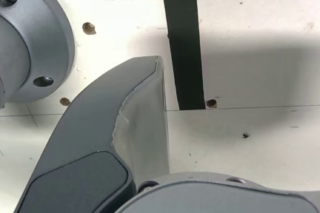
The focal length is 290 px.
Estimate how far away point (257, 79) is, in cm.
20.1
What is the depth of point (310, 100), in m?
0.21
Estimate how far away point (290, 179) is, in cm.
25.7
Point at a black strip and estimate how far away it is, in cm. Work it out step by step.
Pixel: (177, 3)
Endpoints: (165, 9), (197, 5)
Size in the image = √((197 - 165)² + (9 - 5)²) = 32 px
Physical size ≈ 1.9 cm
Depth = focal length × physical size / size in the image = 290 × 1.9 / 32 = 17.2 cm
